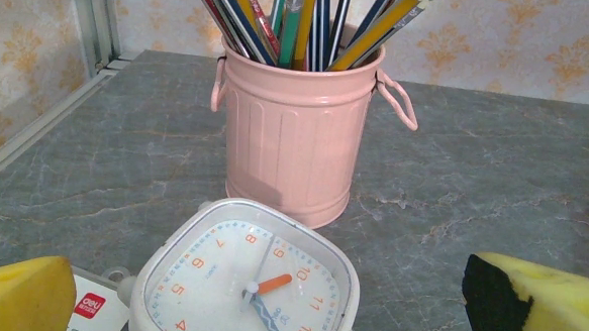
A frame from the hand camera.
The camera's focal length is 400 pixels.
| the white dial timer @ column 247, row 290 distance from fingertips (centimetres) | 9.5 |
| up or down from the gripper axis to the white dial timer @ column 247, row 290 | down |
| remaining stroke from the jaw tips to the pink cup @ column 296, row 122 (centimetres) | 12.8 |
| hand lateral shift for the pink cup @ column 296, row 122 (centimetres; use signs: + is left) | -1.6 |
